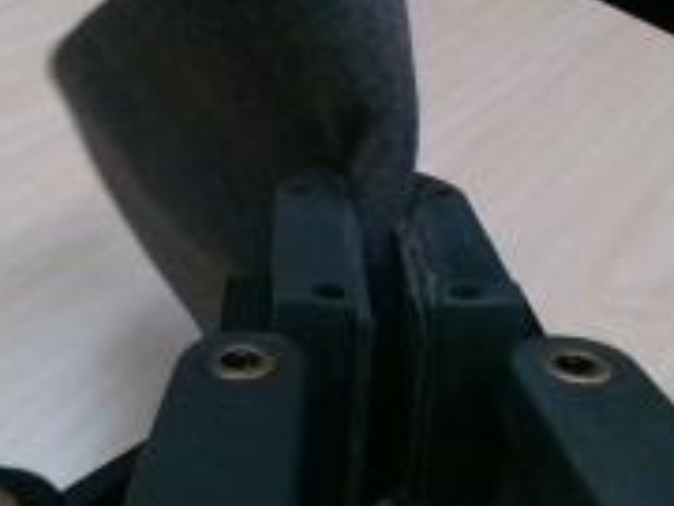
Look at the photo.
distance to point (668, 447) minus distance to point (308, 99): -5.1 centimeters.
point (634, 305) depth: 32.9 centimeters.
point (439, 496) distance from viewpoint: 8.6 centimeters.
